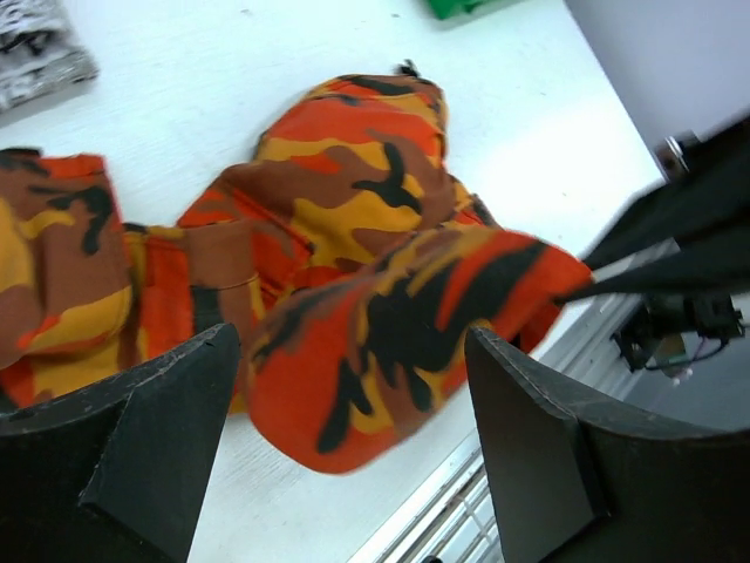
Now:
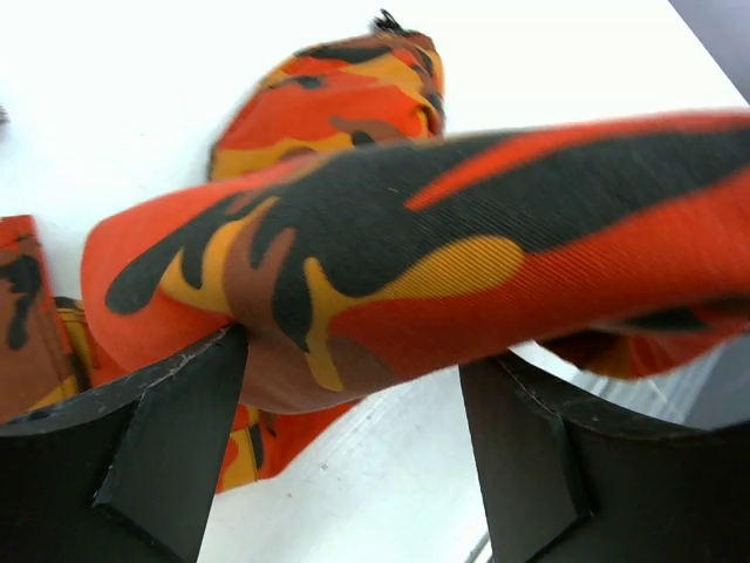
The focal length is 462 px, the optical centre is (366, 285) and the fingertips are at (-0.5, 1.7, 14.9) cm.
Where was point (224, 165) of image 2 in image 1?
[274, 150]
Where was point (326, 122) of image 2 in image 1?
[363, 132]
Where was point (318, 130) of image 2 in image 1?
[356, 136]
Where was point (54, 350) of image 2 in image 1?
[119, 262]
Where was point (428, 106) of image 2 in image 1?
[442, 135]
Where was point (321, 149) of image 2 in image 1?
[357, 151]
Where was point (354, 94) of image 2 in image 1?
[386, 115]
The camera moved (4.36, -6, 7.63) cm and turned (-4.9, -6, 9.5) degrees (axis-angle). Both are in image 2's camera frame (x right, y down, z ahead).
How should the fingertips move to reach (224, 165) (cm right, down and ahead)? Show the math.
Same point in image 1: (274, 150)
Lens distortion: small
Corrected for the turn = (274, 150) rotated by (4.9, 6, -9.5) degrees = (297, 122)
Disparity in x = 297 - 224 = 73 px
Pixels from centre = 297 - 366 = -69 px
Depth = (focal length * move right - pixels from centre * move ahead) / disparity = (462 * 4.36 - (-69) * 7.63) / 73 = (2014.32 - (-526.47)) / 73 = 2540.79 / 73 = 34.8 cm
Right of the camera = (x - centre x) * depth / focal length = (224 - 366) * 34.8 / 462 = -10.7 cm
Down from the camera = (y - centre y) * depth / focal length = (165 - 285) * 34.8 / 462 = -9.0 cm
From the fingertips = (right, down, depth) - fingertips = (-10.7, -9.0, 34.8) - (-0.5, 1.7, 14.9) = (-10.2, -10.7, 19.9) cm
Between the fingers? no
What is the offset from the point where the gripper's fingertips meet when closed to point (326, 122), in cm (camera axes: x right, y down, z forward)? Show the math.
Same point in image 1: (363, 132)
Lens distortion: small
Corrected for the turn = (363, 132) rotated by (4.9, 6, -9.5) degrees = (383, 85)
Disparity in x = 383 - 326 = 57 px
Pixels from centre = 383 - 366 = 17 px
Depth = (focal length * move right - pixels from centre * move ahead) / disparity = (462 * 4.36 - 17 * 7.63) / 57 = (2014.32 - 129.71) / 57 = 1884.61 / 57 = 33.1 cm
Right of the camera = (x - centre x) * depth / focal length = (326 - 366) * 33.1 / 462 = -2.9 cm
Down from the camera = (y - centre y) * depth / focal length = (122 - 285) * 33.1 / 462 = -11.7 cm
From the fingertips = (right, down, depth) - fingertips = (-2.9, -11.7, 33.1) - (-0.5, 1.7, 14.9) = (-2.4, -13.4, 18.2) cm
Between the fingers? no
